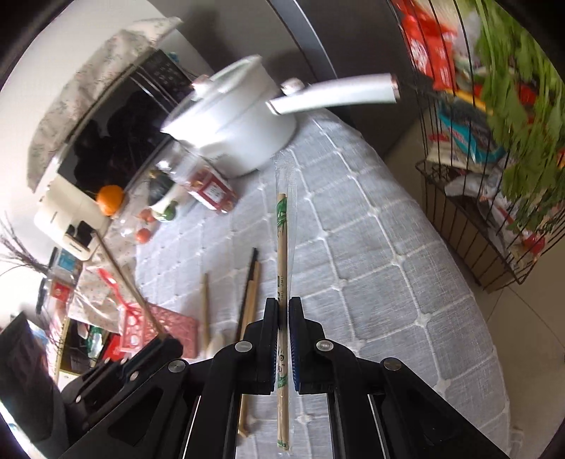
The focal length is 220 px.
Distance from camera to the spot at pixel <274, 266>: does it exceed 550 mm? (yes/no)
No.
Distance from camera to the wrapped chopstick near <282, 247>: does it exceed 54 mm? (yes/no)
Yes.
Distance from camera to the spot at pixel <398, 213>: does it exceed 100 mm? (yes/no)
Yes.
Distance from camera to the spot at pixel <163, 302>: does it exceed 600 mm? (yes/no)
No.
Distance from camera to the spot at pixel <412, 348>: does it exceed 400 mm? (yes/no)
No.
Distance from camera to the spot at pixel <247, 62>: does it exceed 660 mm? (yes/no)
No.
